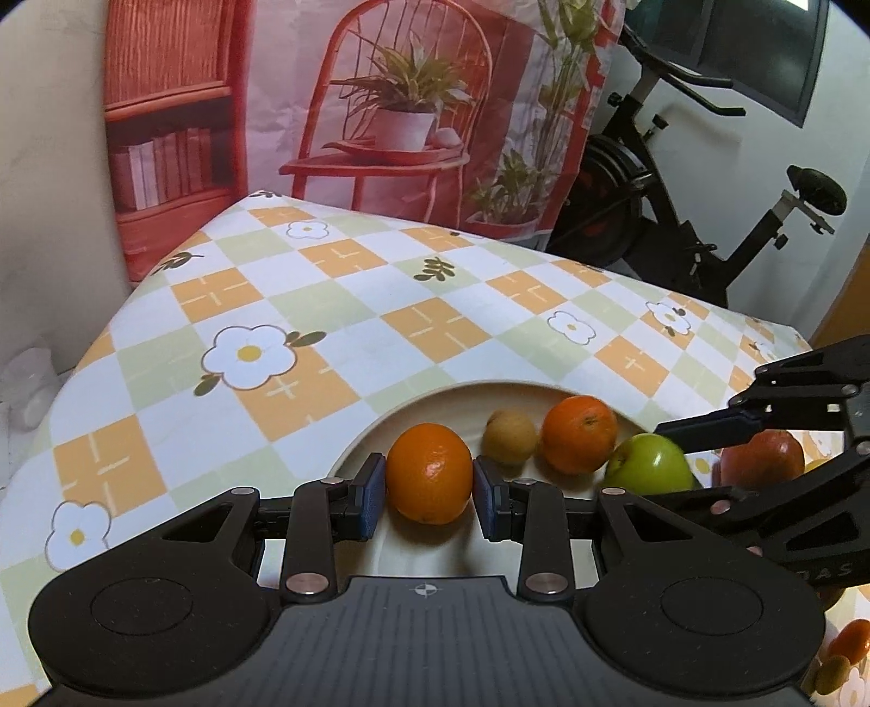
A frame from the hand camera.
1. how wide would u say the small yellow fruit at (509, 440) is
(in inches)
Somewhere near 1.0 in.
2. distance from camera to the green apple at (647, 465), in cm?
About 15.7 cm.
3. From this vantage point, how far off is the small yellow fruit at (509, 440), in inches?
Depth: 7.1 in.
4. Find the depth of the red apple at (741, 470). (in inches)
Looks like 7.3 in.
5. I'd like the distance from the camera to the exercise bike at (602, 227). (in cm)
Close to 124.3 cm.
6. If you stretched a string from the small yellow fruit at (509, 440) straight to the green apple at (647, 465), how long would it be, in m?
The distance is about 0.065 m.
